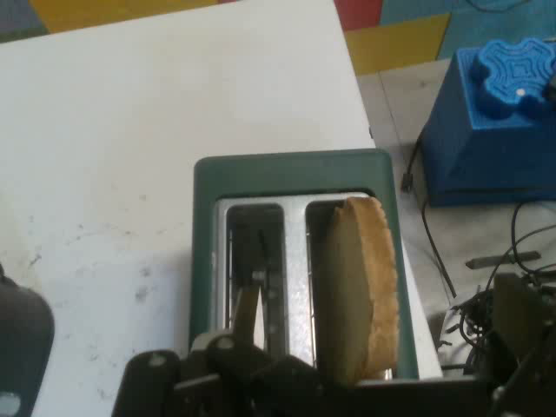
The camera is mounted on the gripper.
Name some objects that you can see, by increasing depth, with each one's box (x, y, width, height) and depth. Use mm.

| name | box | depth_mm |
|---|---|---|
| bread slice | [314, 197, 85, 189] | 267 |
| black plastic object | [0, 267, 54, 150] | 412 |
| blue plastic box | [422, 38, 134, 168] | 795 |
| black plastic object | [466, 251, 75, 18] | 1005 |

